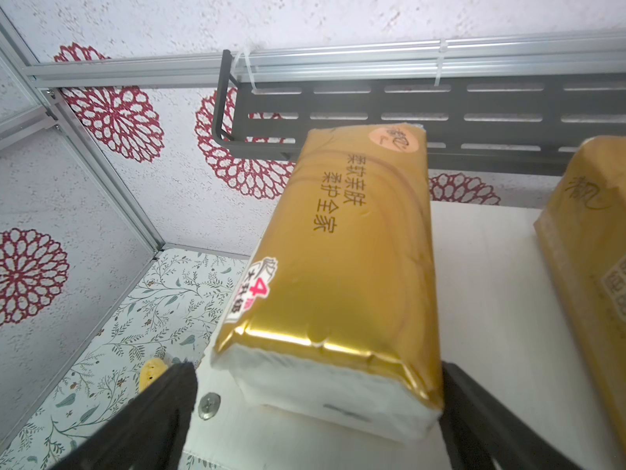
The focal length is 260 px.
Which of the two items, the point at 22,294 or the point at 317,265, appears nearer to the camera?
the point at 317,265

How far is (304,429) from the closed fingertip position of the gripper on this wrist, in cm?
5.6

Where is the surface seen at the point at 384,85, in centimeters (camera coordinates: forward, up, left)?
(31.9, 17.0, -8.7)

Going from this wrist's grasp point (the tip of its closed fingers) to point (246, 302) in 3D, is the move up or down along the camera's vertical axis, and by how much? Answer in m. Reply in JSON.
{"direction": "up", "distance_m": 0.027}

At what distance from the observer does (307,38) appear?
340 millimetres

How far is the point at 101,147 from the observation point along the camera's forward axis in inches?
23.13

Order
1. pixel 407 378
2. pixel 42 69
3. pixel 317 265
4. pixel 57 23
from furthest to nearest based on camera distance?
pixel 42 69, pixel 57 23, pixel 317 265, pixel 407 378

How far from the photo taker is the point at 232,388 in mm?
151

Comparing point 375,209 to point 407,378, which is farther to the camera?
point 375,209

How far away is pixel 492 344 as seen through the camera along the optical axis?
150 mm

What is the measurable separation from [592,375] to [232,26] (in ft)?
1.538

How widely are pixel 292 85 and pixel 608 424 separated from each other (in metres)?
0.388

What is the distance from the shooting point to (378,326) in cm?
8.4

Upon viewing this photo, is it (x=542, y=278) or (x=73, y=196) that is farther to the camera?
(x=73, y=196)

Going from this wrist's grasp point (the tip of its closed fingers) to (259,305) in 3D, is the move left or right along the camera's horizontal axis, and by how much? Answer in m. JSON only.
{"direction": "left", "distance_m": 0.020}

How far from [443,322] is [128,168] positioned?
707mm

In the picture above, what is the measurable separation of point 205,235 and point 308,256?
67.6 centimetres

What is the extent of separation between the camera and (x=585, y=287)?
14.1 cm

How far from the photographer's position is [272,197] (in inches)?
21.89

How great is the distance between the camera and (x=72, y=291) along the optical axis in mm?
611

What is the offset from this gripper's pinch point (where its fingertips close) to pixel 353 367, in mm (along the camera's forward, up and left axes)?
(-16, 12, -11)

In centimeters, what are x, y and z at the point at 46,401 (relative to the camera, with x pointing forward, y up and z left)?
(50.8, -29.6, 51.0)

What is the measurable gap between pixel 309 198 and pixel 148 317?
2.086 ft

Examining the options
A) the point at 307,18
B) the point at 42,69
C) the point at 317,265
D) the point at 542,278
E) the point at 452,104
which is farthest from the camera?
the point at 42,69

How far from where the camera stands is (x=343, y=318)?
3.38 inches

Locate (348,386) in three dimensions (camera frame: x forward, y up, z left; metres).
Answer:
(0.090, -0.048, -0.012)

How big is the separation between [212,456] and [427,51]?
14.77 inches
